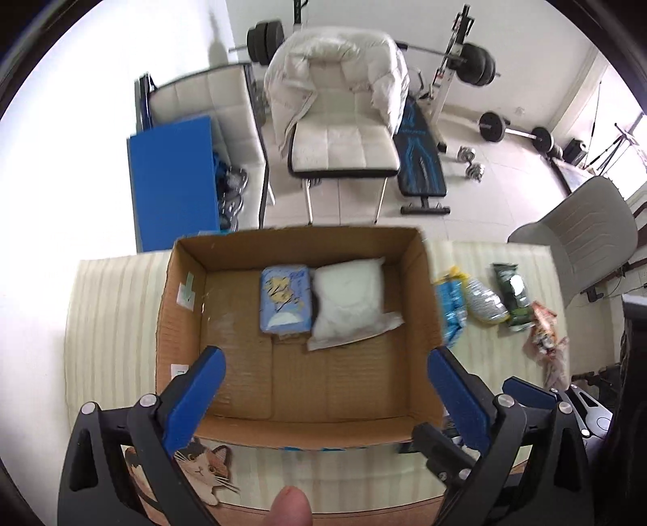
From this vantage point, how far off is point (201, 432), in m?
around 0.221 m
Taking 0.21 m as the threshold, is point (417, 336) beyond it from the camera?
yes
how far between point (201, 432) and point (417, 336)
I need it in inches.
around 11.6 in
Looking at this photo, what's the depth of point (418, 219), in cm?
around 124.5 cm
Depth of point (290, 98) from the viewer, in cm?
around 85.7 cm
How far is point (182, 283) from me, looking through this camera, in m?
around 0.309 m
